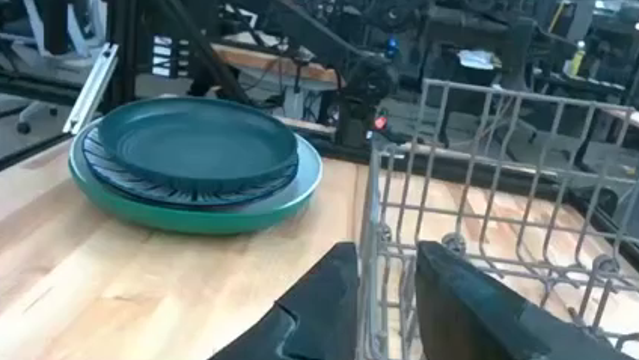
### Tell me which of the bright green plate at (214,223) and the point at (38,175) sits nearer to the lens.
bright green plate at (214,223)

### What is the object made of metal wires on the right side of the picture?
A wire dish rack

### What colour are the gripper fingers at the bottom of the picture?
Black

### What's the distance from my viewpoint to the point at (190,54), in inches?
31.8

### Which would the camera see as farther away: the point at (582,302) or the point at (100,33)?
point at (100,33)

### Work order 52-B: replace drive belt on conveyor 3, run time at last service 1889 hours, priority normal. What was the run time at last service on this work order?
The run time at last service was 1889 hours.

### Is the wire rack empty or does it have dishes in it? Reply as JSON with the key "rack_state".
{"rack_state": "empty"}

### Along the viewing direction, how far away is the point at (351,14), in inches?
28.9

